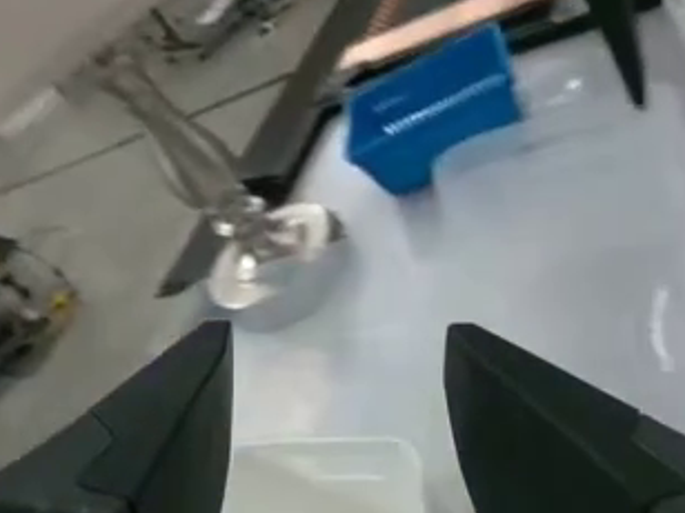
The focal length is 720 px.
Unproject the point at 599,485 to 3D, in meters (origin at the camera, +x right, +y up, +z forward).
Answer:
(0.023, -0.020, 0.067)

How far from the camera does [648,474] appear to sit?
0.066 m

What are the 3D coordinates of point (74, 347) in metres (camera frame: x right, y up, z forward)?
(-1.095, -0.371, 2.859)

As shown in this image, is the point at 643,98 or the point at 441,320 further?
the point at 441,320

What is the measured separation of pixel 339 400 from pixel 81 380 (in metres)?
2.377

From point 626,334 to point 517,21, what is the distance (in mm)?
424

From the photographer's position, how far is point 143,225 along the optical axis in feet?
10.884

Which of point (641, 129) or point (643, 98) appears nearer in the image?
point (643, 98)

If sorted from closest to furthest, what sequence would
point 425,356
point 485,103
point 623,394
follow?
point 623,394 < point 425,356 < point 485,103

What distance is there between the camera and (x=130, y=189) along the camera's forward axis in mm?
3764

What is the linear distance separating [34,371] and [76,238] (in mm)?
966

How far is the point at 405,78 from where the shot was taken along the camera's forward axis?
2.256 ft

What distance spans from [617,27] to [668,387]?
0.651 feet

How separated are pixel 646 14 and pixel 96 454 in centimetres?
69.4

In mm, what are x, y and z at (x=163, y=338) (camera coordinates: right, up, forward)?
(-643, -292, 2535)

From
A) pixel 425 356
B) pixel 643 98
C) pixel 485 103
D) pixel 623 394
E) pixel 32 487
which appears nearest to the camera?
pixel 32 487

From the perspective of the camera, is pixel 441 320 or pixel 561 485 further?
pixel 441 320

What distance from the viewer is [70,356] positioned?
2822 mm

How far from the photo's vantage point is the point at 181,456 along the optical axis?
71 millimetres

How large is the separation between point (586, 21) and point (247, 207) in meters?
0.363

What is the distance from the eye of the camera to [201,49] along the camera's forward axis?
4.846m

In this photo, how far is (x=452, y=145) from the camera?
617 millimetres

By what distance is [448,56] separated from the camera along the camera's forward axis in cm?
67.0
